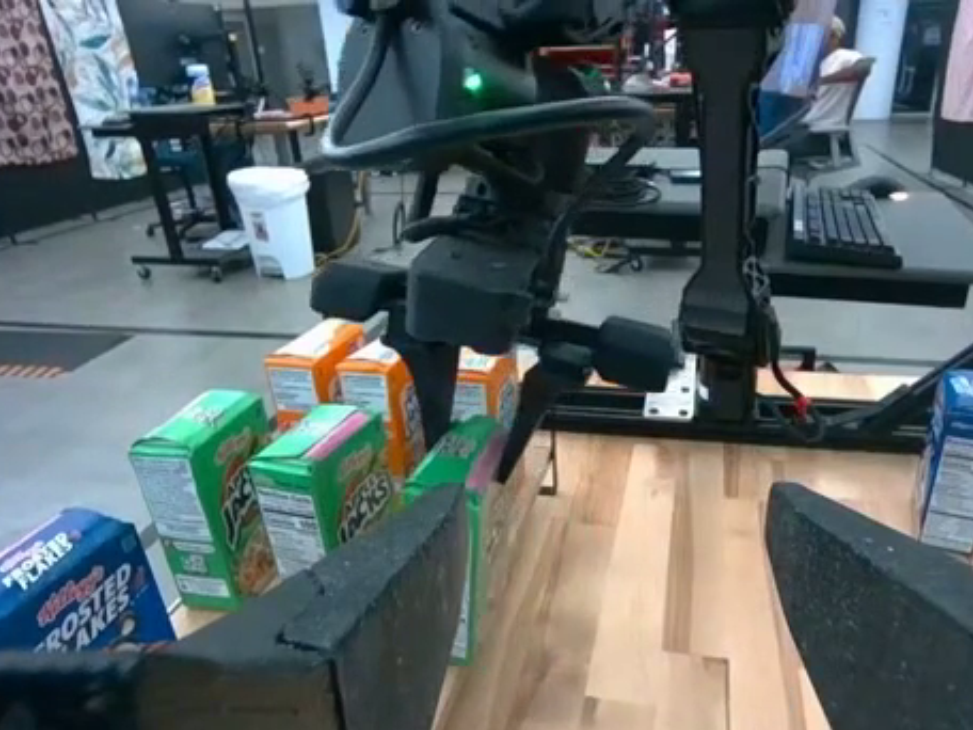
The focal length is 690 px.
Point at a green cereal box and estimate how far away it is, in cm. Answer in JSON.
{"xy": [193, 455], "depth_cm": 38.6}
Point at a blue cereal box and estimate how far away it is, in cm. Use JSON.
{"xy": [60, 596], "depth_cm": 29.4}
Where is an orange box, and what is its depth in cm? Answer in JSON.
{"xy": [301, 363], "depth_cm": 49.2}
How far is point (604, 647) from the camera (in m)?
0.462
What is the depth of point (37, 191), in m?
5.007
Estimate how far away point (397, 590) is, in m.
0.073
